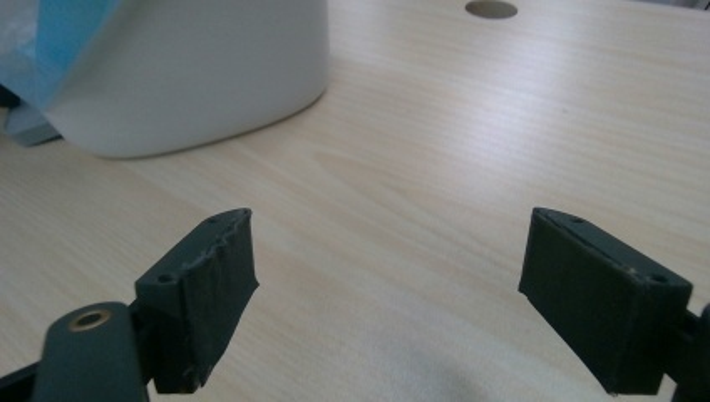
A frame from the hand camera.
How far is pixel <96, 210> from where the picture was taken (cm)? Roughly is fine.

Estimated at 19 cm.

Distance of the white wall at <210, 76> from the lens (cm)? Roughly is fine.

About 19 cm.

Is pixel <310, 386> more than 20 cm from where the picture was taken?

no

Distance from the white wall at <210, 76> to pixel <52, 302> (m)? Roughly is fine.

Roughly 0.13 m.

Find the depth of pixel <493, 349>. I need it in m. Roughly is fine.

I'd say 0.14 m.

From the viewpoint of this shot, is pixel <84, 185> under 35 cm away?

yes

